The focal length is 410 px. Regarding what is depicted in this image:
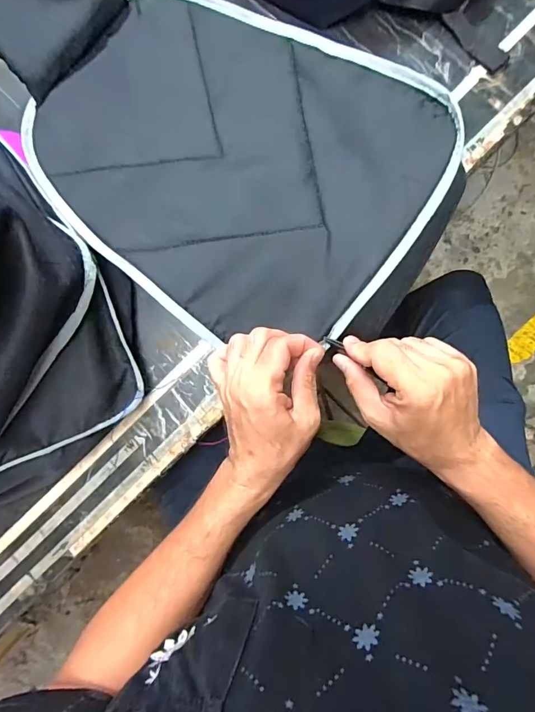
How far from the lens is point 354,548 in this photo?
308 millimetres

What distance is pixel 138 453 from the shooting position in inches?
18.97

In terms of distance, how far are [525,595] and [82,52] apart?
2.116 ft

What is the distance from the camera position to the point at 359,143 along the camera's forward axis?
389mm

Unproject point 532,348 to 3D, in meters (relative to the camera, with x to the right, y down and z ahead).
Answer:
(0.765, -0.024, 1.146)

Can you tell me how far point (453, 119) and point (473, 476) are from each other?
0.306 metres

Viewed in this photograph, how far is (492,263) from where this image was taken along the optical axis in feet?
3.838

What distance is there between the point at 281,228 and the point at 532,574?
38.0 centimetres

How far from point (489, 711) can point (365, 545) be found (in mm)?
123

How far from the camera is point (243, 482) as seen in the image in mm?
355

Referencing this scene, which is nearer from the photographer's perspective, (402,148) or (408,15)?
(402,148)

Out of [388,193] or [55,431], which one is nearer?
[388,193]

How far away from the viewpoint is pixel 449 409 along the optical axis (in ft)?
1.039

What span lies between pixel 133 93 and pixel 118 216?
5.90 inches

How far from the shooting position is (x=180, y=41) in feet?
1.486

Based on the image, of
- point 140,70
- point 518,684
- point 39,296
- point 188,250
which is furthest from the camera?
point 140,70

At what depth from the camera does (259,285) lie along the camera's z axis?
40.5cm

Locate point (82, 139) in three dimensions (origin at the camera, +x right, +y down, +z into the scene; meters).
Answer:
(-0.204, -0.240, 0.453)

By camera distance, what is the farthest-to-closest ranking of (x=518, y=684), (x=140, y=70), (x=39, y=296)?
(x=140, y=70)
(x=39, y=296)
(x=518, y=684)

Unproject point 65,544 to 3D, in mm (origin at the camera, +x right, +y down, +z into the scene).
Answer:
(-235, 220, 486)

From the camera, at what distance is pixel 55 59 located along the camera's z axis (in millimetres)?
449

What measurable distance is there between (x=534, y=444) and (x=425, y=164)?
1.065 metres

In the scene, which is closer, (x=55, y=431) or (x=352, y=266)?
(x=352, y=266)
